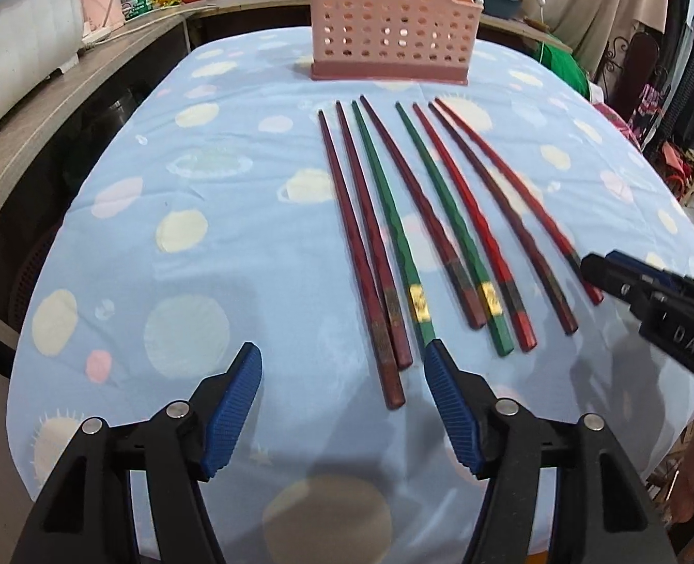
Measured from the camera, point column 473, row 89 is 297 millimeters away.
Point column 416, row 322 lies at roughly 151 millimeters from the camera.
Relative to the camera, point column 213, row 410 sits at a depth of 78 millimeters.
